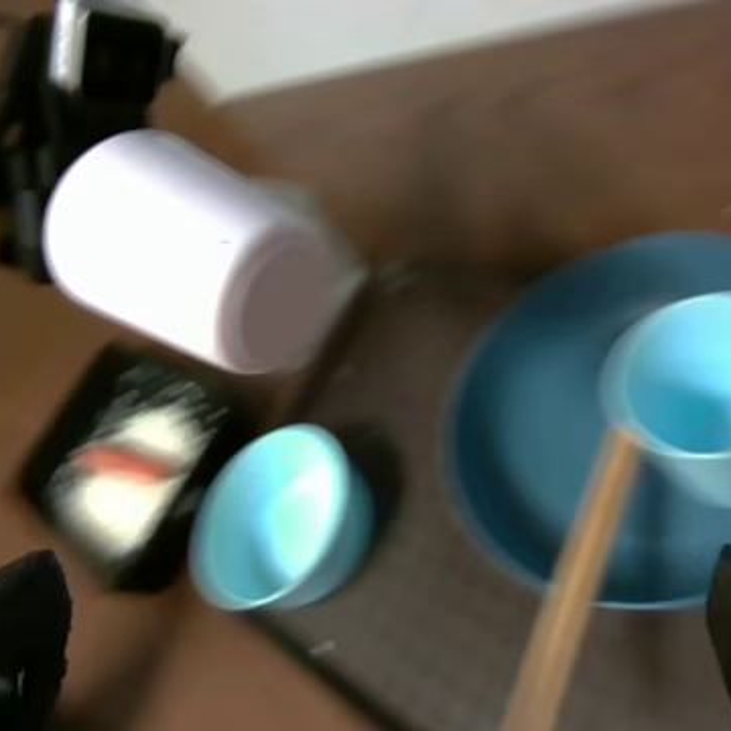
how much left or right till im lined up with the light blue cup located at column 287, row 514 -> The lateral shift required before the jaws line up with the light blue cup located at column 287, row 514 is 6.3 centimeters to the left.
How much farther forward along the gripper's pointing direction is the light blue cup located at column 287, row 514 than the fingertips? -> Looking down the gripper's axis, the fingertips are behind the light blue cup located at column 287, row 514 by 30.7 centimeters.
